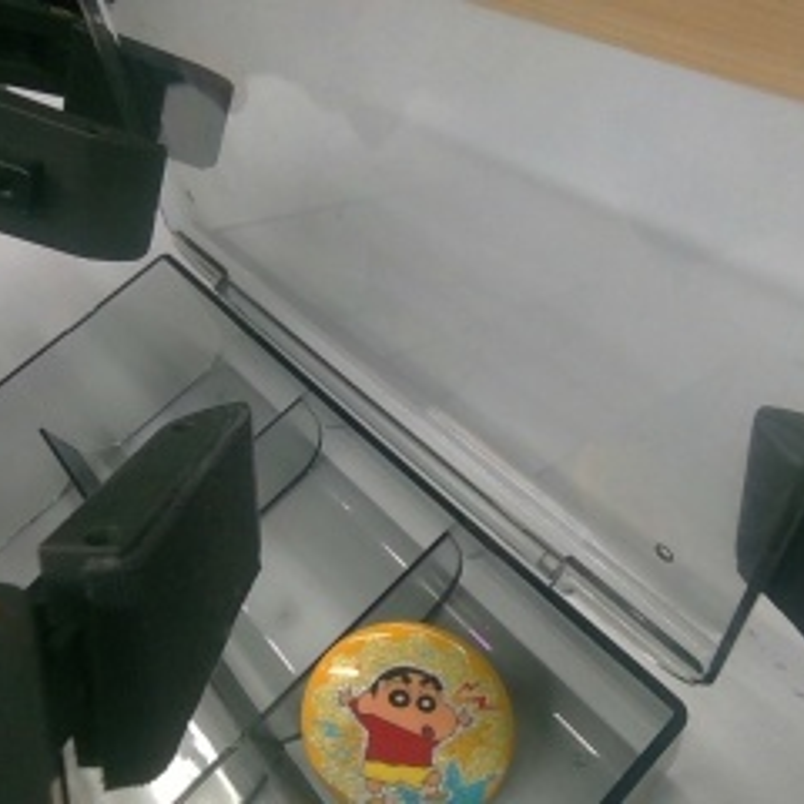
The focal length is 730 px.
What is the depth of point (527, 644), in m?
0.169
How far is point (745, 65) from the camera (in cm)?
29.1
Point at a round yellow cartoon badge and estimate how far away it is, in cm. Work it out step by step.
Position in the image: (407, 715)
Edge pixels: (303, 713), (510, 713)
Span in the image = 510 − 303 = 207 px
Actual span ≈ 4.2 cm
Distance = focal length × actual span / span in the image = 730 × 4.2 / 207 = 14.8 cm
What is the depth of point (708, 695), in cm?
15.5
